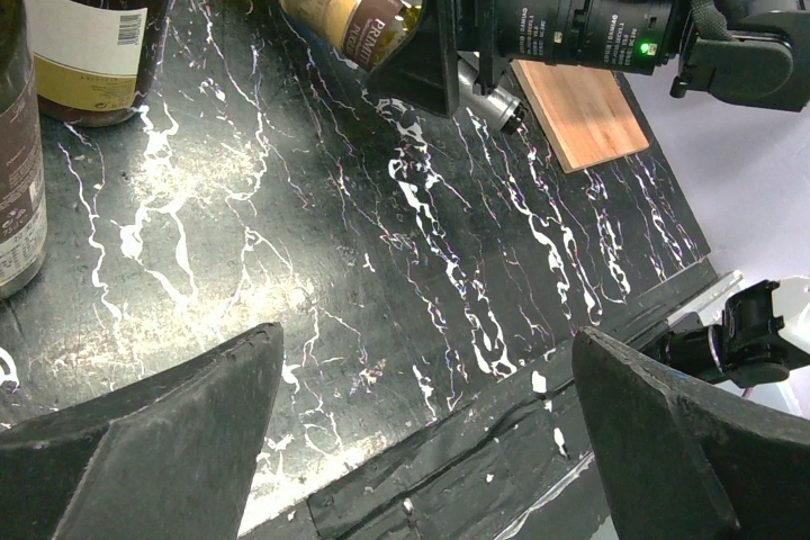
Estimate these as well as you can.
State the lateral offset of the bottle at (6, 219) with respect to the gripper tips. 156 mm to the left
